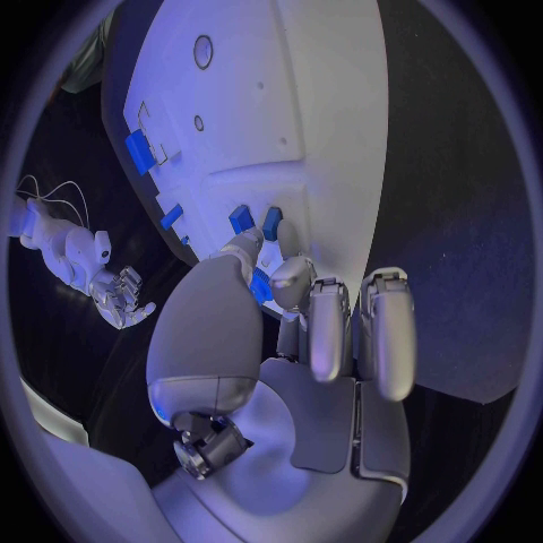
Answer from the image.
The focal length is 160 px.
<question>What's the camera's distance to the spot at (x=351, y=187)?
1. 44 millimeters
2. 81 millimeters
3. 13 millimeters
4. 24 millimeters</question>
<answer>2.</answer>
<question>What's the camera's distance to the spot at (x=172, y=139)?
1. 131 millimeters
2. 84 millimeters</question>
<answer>1.</answer>
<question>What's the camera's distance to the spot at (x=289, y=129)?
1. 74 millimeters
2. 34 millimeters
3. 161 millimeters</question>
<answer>1.</answer>
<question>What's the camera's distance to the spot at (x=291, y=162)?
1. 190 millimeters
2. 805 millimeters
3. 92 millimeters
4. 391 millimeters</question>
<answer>3.</answer>
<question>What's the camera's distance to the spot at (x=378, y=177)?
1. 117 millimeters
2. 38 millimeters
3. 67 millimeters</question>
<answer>3.</answer>
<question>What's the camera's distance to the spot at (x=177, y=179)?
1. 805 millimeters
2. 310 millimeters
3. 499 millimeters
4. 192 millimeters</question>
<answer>4.</answer>
